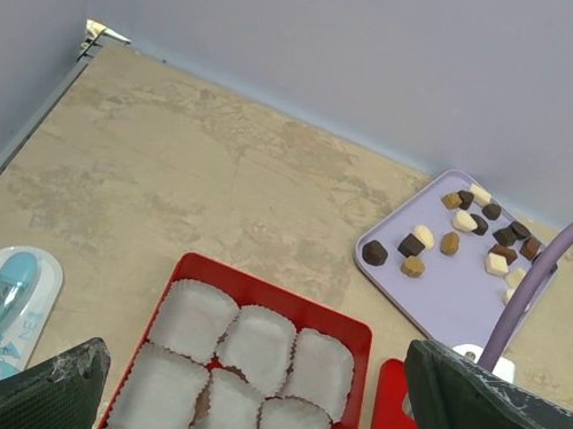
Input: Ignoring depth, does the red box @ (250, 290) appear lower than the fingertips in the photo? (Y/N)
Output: N
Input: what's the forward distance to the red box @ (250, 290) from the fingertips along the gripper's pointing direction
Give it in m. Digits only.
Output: 0.229
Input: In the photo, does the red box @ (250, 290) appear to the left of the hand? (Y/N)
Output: Y
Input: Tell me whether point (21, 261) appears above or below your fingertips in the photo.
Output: above
